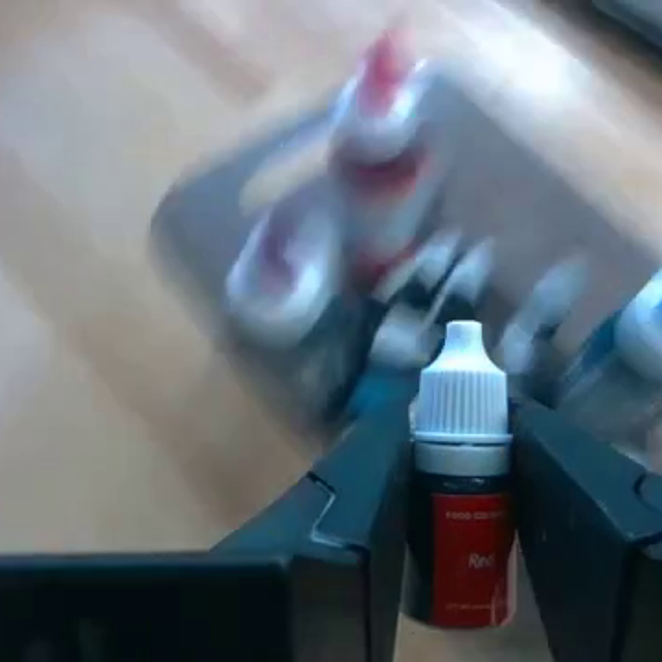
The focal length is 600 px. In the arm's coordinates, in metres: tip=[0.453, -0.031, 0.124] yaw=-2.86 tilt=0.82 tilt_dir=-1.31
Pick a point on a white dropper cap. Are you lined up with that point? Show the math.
White dropper cap: at (462, 410)
Spot straight below the gripper: (472, 430)
Error right in the picture ≈ -0.002 m
Error up in the picture ≈ -0.001 m
Picture right, in the arm's axes = (cos(yaw), sin(yaw)) = (cos(-2.86), sin(-2.86)) = (-0.961, -0.278)
Picture up, in the arm's axes = (-sin(yaw), cos(yaw)) = (0.278, -0.961)
Move = error right × picture right + error up × picture up = -0.002 × (-0.961, -0.278) + (-0.001) × (0.278, -0.961) = (0.002, 0.002) m
Goal = tip + move = (0.453, -0.031) + (0.002, 0.002) = (0.455, -0.029) m
Distance to move = √(0.002² + 0.002²) = 0.003 m
Lined up (within 0.02 m)? 0.003 < 0.02, so yes
